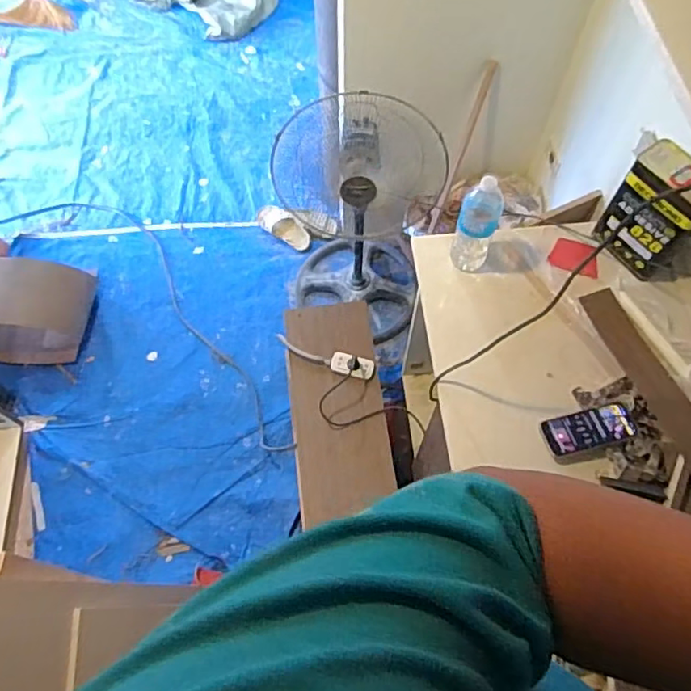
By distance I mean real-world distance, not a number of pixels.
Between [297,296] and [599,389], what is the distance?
1.364 m

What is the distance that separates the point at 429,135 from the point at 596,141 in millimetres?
459

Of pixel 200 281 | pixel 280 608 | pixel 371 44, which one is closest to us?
pixel 280 608

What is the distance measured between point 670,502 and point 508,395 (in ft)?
1.089

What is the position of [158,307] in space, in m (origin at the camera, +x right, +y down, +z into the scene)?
(-0.739, -0.150, 2.278)

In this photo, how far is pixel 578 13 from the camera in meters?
1.644

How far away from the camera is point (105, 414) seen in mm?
2136

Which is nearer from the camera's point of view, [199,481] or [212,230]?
[199,481]

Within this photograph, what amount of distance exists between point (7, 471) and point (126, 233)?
41.73 inches

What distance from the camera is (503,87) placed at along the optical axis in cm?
184.3

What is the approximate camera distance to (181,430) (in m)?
2.101

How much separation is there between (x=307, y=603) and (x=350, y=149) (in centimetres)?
151.8

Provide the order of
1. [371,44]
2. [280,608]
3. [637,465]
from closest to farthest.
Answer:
[280,608], [637,465], [371,44]

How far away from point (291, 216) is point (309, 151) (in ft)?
0.920

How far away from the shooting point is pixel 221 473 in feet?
6.583

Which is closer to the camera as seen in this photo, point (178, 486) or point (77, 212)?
point (178, 486)

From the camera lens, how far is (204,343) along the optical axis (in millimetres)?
2213

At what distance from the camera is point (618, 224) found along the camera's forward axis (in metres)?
1.261

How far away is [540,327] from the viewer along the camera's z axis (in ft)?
3.953

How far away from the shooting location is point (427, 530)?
27.0cm

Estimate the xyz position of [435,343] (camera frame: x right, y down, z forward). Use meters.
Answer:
(0.192, -0.005, 1.241)

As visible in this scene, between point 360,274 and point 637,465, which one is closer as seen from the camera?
point 637,465

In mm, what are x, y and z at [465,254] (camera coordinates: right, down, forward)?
(267, -203, 1285)
